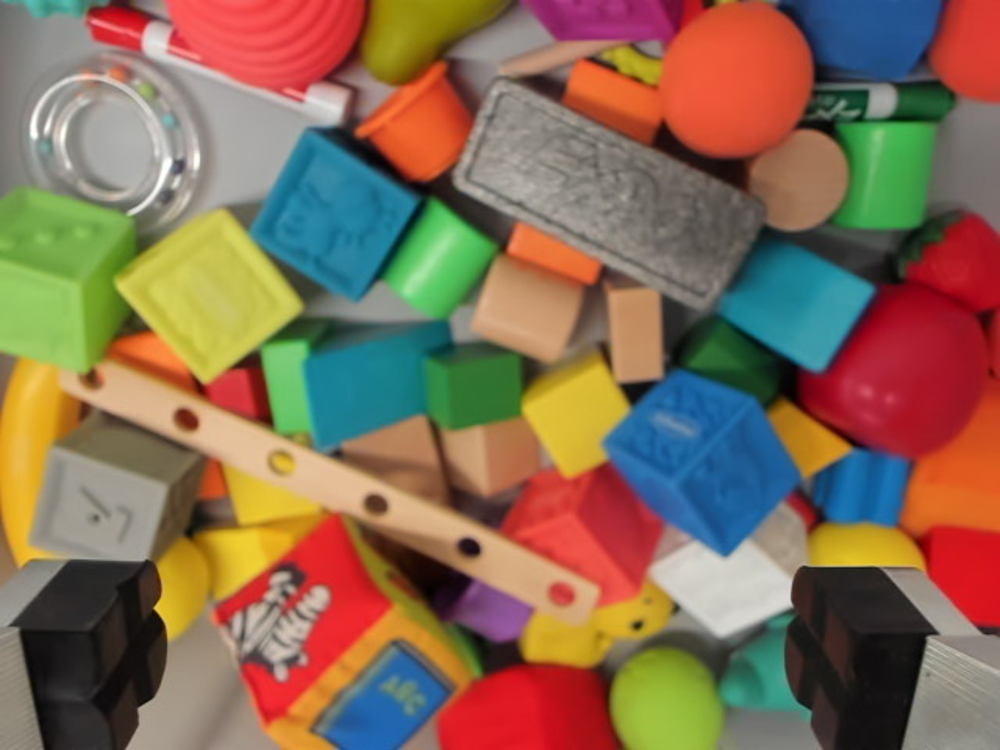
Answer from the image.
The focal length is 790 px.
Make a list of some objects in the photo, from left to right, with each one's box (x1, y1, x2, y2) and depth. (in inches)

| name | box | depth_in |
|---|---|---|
| clear beaded ring | [23, 53, 202, 233] | 15.3 |
| gray block | [31, 412, 205, 561] | 14.3 |
| wooden strip with holes | [59, 361, 600, 625] | 15.3 |
| red marker | [86, 6, 353, 127] | 14.4 |
| yellow-green block | [116, 209, 303, 383] | 13.8 |
| blue block | [252, 130, 422, 302] | 13.7 |
| blue block | [303, 322, 452, 450] | 15.2 |
| blue block | [312, 642, 453, 750] | 13.9 |
| green cylinder block | [383, 198, 498, 319] | 14.4 |
| red ball | [438, 664, 619, 750] | 16.4 |
| gray block | [453, 78, 766, 309] | 13.3 |
| blue block | [605, 370, 800, 555] | 13.2 |
| lime green ball | [611, 647, 725, 750] | 16.8 |
| orange ball | [661, 2, 814, 158] | 12.1 |
| blue block | [719, 239, 875, 372] | 14.4 |
| red ball | [798, 284, 988, 458] | 13.7 |
| blue block | [812, 448, 912, 527] | 15.8 |
| green cylinder block | [831, 122, 938, 230] | 13.9 |

